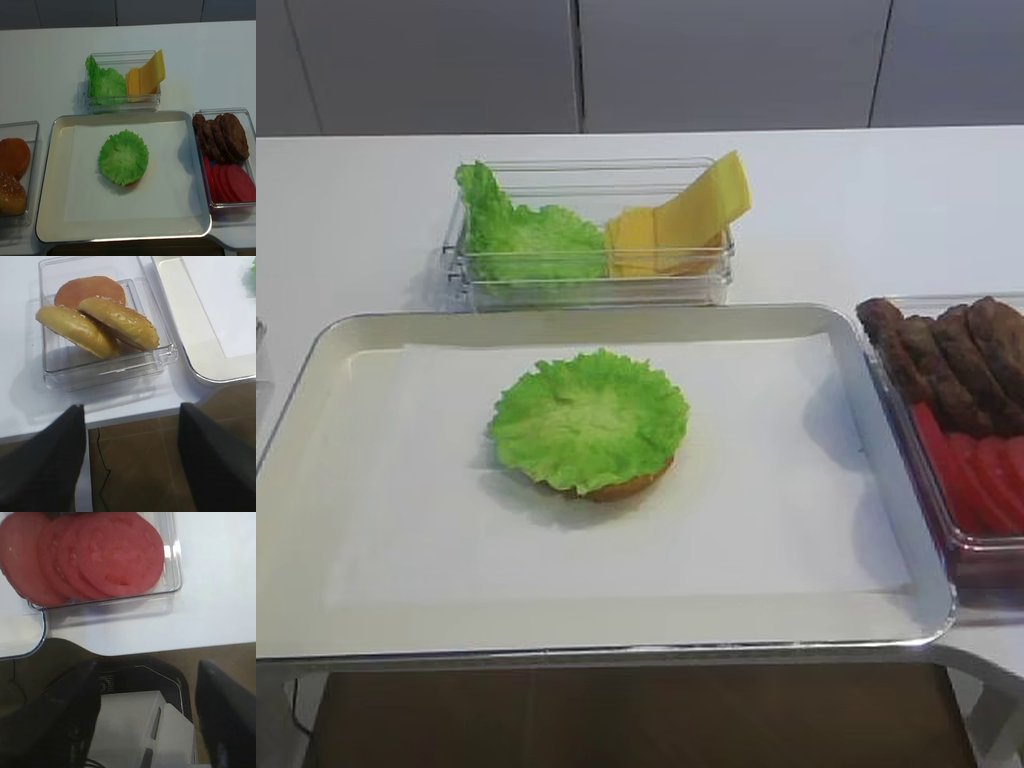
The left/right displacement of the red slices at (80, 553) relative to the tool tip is 58 mm left.
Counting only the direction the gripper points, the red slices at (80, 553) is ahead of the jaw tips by 143 mm.
